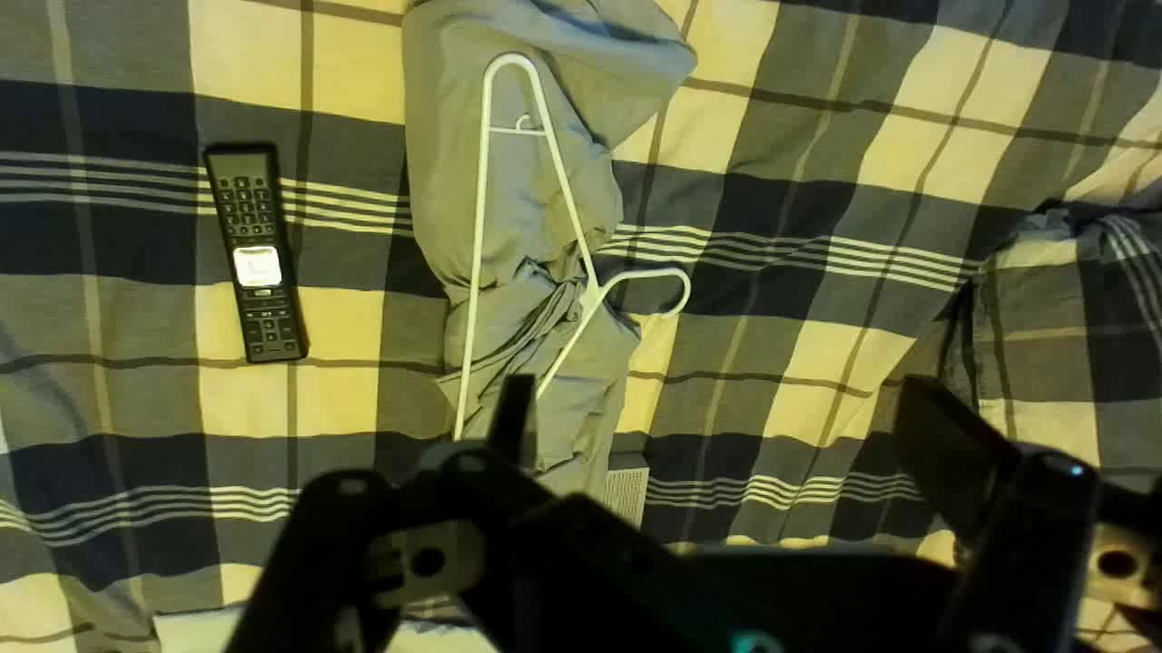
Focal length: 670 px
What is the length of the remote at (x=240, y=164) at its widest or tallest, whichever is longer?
19.0 cm
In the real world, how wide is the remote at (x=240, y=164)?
4.8 cm
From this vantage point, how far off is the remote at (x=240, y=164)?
52.8 cm
